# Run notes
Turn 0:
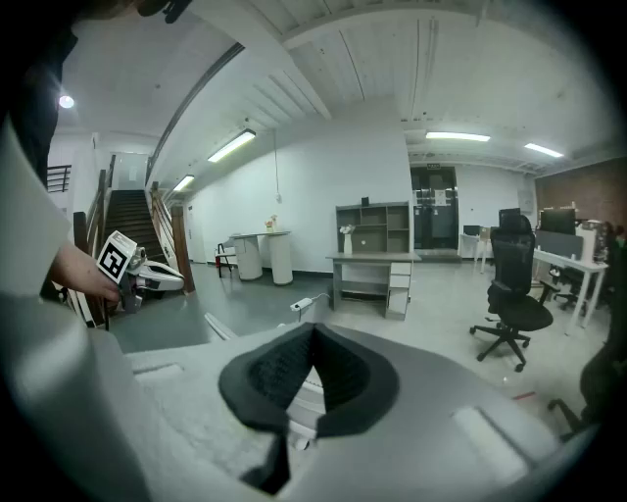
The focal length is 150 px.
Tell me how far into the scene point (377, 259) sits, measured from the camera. 1.50 m
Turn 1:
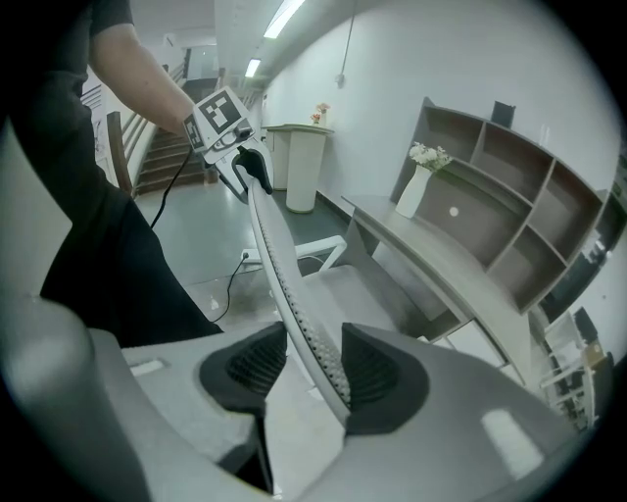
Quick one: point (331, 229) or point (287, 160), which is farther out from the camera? point (287, 160)
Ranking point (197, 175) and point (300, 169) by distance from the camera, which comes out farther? point (197, 175)
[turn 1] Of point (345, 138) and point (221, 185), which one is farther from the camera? point (221, 185)
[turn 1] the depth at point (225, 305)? 0.68 m
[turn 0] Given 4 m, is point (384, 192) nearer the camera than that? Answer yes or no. yes
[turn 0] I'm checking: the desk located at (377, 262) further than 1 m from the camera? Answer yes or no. yes
